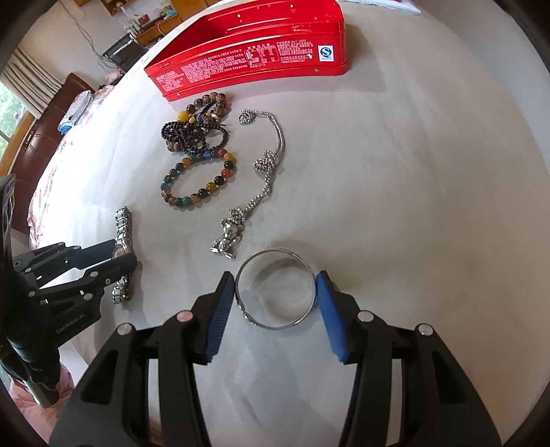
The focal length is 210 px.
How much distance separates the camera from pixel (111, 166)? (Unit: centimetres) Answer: 22.2 cm
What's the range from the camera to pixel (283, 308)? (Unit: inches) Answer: 4.9 in
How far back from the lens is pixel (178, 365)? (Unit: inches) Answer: 2.0 in
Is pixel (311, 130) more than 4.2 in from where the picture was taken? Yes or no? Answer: yes
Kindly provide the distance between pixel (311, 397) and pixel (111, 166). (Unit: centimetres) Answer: 34.1 cm
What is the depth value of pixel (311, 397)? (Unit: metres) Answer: 0.101 m
